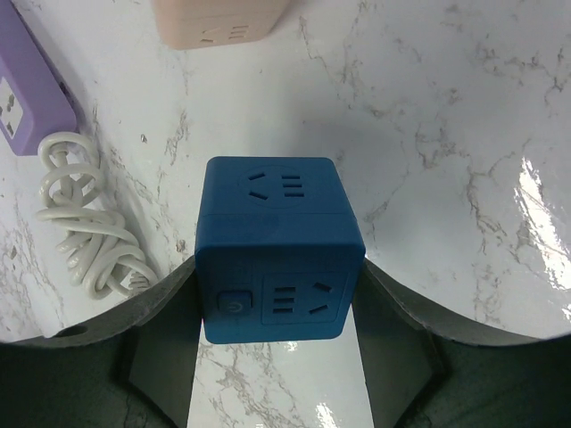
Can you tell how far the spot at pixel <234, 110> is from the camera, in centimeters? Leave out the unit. 21.0
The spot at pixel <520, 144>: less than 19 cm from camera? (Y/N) Y
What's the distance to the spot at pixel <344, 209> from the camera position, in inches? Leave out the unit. 5.2
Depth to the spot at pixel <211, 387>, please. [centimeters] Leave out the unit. 29.3
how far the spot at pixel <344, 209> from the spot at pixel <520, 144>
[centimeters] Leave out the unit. 8.4
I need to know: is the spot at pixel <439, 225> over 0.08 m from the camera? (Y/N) Y
